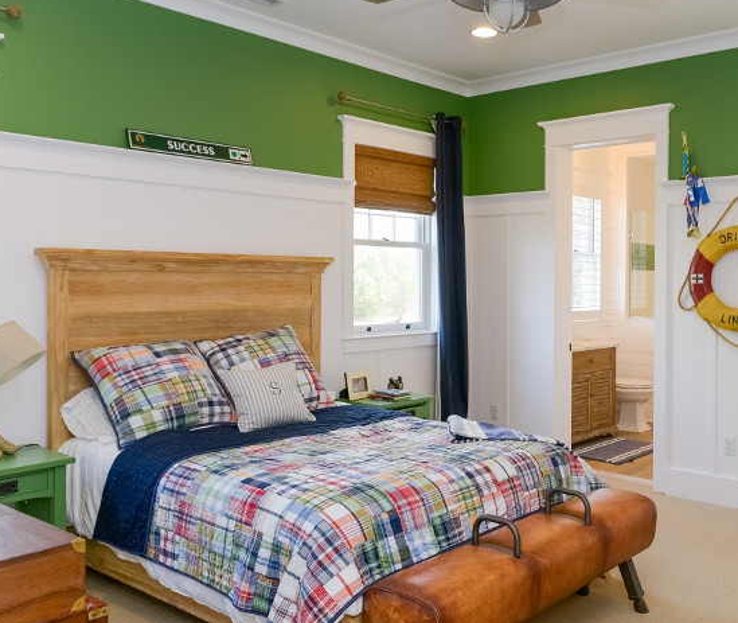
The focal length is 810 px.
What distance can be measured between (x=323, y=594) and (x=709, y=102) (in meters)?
3.79

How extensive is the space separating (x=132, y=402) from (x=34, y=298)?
668 mm

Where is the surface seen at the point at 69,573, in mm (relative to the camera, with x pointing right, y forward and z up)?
(-556, 1517, -486)

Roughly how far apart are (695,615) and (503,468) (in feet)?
3.14

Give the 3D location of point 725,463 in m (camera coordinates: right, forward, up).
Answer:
(2.07, 4.71, -0.88)

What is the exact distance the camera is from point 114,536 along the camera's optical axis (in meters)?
3.14

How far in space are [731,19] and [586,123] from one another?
1101mm

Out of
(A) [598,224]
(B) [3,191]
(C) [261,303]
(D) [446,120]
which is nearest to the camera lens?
(B) [3,191]

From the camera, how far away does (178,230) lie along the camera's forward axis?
4.11 metres

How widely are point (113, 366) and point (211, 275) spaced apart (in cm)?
82

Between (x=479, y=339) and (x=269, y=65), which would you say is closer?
(x=269, y=65)

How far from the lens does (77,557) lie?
5.03 ft

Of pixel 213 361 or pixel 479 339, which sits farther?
pixel 479 339

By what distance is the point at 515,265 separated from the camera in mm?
5685

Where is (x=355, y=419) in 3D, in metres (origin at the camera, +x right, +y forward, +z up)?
(-0.06, 3.89, -0.51)

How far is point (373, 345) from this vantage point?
5.16 metres

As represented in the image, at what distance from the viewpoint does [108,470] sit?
3.26 metres

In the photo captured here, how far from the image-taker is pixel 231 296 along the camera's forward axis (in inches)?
168

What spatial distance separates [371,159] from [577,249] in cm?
262

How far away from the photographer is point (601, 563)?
9.79ft

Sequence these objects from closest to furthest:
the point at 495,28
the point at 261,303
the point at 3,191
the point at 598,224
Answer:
1. the point at 495,28
2. the point at 3,191
3. the point at 261,303
4. the point at 598,224

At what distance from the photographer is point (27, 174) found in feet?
11.7

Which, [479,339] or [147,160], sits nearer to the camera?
[147,160]
